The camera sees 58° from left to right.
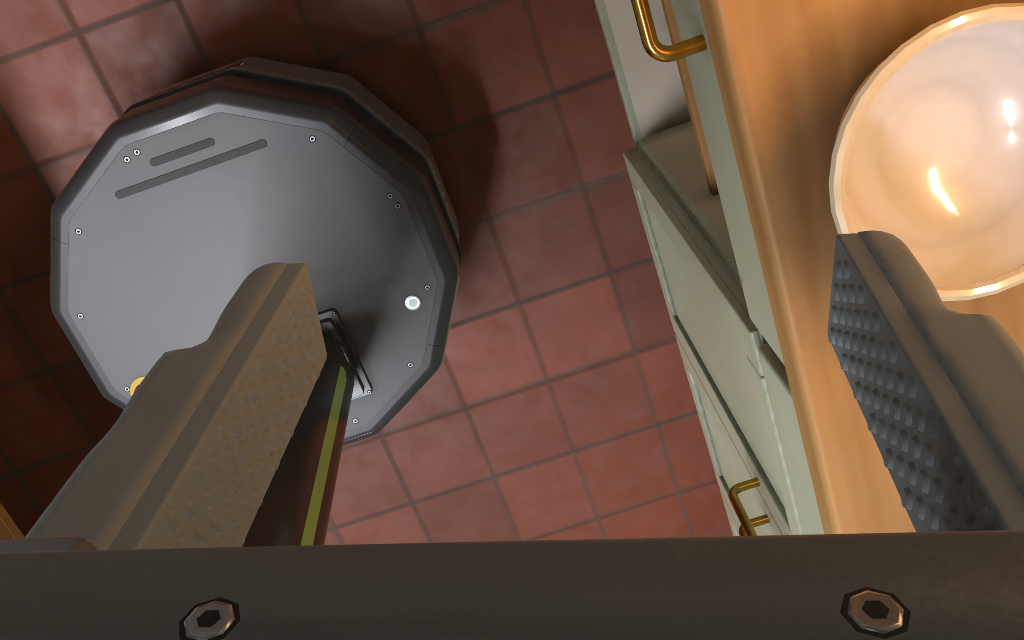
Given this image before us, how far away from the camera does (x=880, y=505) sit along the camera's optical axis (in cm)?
59.1

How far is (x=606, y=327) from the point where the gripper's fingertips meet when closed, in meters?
1.371

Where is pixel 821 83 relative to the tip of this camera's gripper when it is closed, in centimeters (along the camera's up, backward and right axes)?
(11.7, -31.3, 14.9)

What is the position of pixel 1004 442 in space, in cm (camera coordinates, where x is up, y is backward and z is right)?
(-1.3, -10.2, 5.4)

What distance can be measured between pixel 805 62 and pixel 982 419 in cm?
40.4

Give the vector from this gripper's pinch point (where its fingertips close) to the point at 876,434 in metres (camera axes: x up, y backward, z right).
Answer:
(-0.021, 0.028, 0.043)

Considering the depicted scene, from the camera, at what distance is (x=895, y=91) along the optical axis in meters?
0.469

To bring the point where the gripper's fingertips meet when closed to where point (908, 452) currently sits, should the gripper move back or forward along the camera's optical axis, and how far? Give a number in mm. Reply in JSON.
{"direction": "back", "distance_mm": 42}

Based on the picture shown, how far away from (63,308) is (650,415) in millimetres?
929

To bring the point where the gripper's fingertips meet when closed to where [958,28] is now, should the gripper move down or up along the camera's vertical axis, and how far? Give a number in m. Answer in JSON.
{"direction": "up", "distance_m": 0.125}

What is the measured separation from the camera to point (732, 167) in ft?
2.022

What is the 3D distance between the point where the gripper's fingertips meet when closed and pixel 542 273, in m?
1.319

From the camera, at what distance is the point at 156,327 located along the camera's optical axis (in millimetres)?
1195

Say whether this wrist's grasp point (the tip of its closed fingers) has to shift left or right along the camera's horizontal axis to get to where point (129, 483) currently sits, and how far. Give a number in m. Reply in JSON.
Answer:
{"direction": "left", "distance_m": 0.055}

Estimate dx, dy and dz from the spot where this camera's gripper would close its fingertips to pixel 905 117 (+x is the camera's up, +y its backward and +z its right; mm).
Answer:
(101, -317, 194)

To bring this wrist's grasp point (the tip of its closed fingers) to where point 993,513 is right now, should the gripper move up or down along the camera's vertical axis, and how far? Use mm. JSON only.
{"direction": "down", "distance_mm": 24}

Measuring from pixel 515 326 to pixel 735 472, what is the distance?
0.430m

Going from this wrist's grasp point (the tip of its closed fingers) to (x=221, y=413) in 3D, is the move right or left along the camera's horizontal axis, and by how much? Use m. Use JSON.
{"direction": "left", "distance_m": 0.049}

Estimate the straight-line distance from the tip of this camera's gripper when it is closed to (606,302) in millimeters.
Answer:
1353

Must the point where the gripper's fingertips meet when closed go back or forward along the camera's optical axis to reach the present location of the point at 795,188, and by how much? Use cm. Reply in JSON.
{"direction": "forward", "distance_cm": 33.6}
